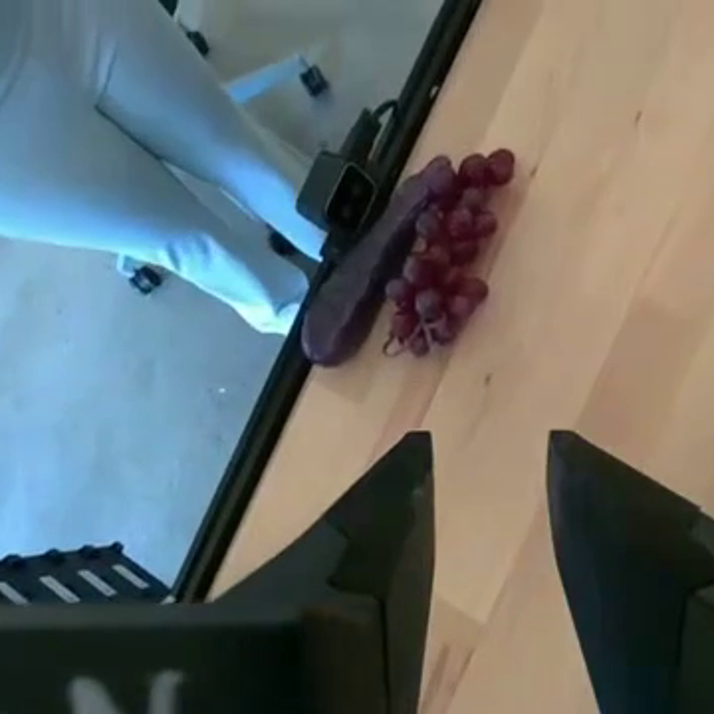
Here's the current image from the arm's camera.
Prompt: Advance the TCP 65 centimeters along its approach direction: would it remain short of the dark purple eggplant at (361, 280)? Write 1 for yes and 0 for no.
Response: 0

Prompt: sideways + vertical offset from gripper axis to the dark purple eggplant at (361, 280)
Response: left by 5.8 centimeters, down by 5.1 centimeters

